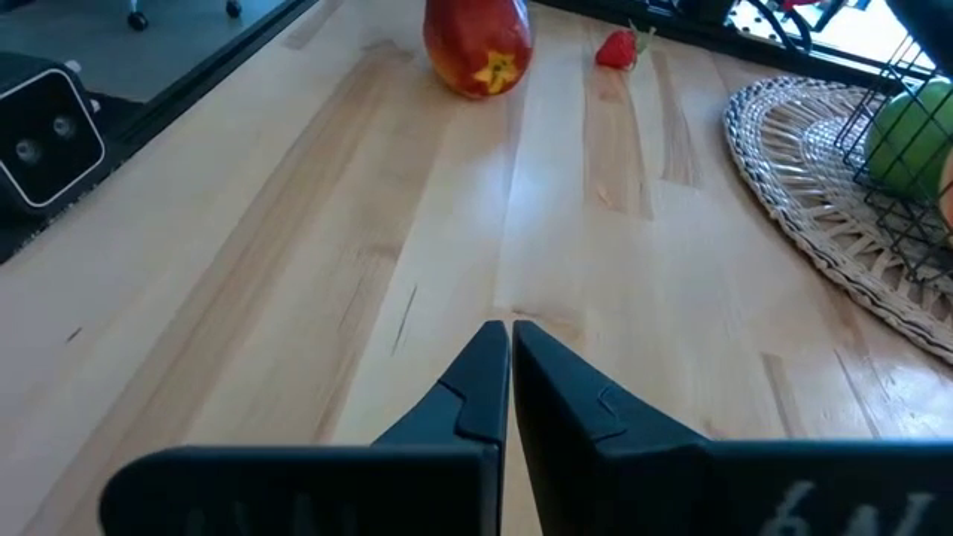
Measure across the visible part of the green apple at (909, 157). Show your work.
Real span ≈ 6.9 cm
Edge pixels: (909, 93), (909, 197)
Span in the image = 197 - 93 = 104 px
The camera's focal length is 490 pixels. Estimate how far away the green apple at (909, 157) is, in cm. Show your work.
Depth = focal length × real span / span in the image = 490 × 6.9 / 104 = 32.5 cm
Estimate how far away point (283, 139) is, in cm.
26.7
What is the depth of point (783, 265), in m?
0.276
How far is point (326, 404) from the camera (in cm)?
17.0
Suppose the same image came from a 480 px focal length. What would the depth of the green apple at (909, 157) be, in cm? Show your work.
Depth = focal length × real span / span in the image = 480 × 6.9 / 104 = 31.8 cm
